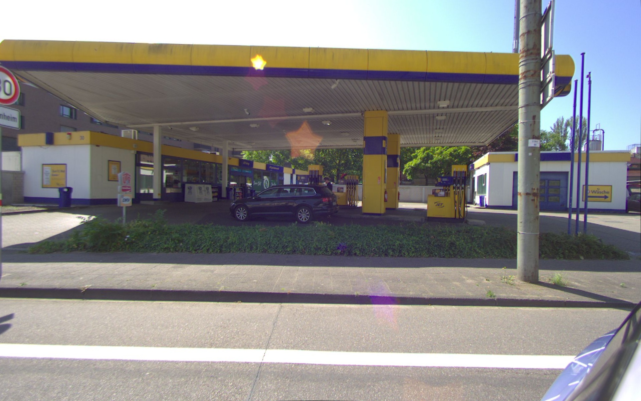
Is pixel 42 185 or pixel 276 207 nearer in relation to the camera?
pixel 276 207

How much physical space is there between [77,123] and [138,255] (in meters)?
57.4

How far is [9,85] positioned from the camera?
559 cm

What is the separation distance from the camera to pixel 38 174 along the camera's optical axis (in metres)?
17.4

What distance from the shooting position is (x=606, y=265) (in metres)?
6.86

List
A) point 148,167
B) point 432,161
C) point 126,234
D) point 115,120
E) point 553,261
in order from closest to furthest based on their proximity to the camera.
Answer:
point 553,261, point 126,234, point 115,120, point 148,167, point 432,161

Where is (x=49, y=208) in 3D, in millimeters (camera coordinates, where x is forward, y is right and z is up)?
(15183, -12225, -503)

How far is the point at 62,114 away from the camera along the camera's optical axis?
49.8m

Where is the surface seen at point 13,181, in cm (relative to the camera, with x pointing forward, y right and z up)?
(1732, -1582, 74)

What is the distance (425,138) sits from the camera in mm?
23285

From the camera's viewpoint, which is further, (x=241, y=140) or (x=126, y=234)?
(x=241, y=140)

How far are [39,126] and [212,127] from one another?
41592 mm

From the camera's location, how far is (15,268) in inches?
236

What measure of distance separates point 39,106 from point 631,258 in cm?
6109

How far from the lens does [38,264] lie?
6498mm

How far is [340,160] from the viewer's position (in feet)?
192

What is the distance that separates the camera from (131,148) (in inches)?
721

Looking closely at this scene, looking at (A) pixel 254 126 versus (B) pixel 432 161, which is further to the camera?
(B) pixel 432 161

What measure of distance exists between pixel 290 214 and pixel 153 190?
1047cm

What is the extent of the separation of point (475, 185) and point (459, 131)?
21.1 m

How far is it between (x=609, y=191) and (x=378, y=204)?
70.2 feet

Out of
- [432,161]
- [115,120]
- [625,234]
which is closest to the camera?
[625,234]

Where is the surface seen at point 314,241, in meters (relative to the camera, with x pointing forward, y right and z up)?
(7.90, -0.05, -1.02)
